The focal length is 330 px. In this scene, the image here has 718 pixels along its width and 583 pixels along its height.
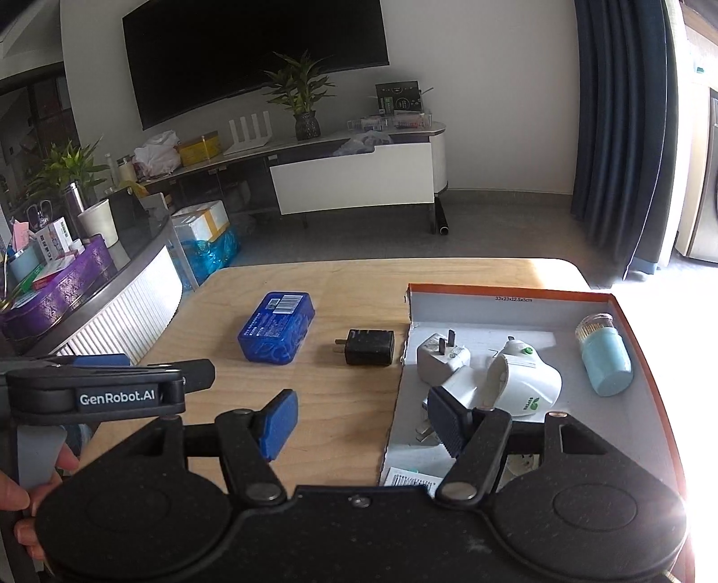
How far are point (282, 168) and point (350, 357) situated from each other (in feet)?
3.293

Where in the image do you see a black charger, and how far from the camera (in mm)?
(369, 347), 305 mm

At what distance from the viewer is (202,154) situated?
52.59 inches

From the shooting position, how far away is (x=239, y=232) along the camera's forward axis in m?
1.499

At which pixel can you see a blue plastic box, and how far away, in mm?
[278, 332], 320 mm

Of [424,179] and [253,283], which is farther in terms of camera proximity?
[424,179]

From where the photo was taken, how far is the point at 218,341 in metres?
0.373

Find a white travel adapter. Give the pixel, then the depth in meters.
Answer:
(527,388), 0.215 meters

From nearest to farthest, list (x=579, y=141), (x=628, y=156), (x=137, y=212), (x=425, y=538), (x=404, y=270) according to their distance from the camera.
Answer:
(x=425, y=538) < (x=404, y=270) < (x=137, y=212) < (x=628, y=156) < (x=579, y=141)

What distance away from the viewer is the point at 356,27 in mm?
1009

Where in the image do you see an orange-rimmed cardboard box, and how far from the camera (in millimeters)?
[507, 292], 305 millimeters

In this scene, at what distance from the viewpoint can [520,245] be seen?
1.168m

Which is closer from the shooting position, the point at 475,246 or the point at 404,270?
the point at 404,270

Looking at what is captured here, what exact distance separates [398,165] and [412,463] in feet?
3.372

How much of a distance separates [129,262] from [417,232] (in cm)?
109.7

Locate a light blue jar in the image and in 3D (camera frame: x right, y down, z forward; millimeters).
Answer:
(606, 361), at (205, 38, 225)

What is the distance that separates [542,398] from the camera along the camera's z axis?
0.218 metres

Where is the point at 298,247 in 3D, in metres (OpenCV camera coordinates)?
(-0.267, -0.285, 1.368)

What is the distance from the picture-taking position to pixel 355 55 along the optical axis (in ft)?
3.591

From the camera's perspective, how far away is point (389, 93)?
1197mm

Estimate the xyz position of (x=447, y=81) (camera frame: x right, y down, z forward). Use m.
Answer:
(0.368, -1.010, 1.153)

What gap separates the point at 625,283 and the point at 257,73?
172.8cm
